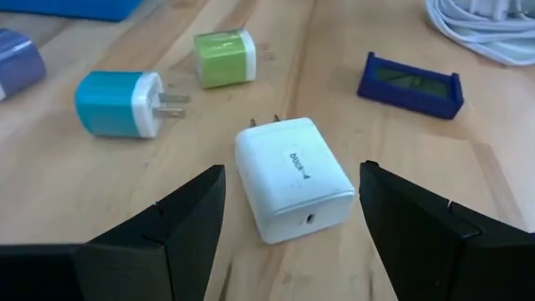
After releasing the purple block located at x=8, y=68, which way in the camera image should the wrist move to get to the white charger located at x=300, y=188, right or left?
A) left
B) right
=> B)
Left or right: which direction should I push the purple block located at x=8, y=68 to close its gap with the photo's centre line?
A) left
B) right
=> B)
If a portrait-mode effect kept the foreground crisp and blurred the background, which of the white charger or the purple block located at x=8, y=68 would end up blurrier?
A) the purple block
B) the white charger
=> A)
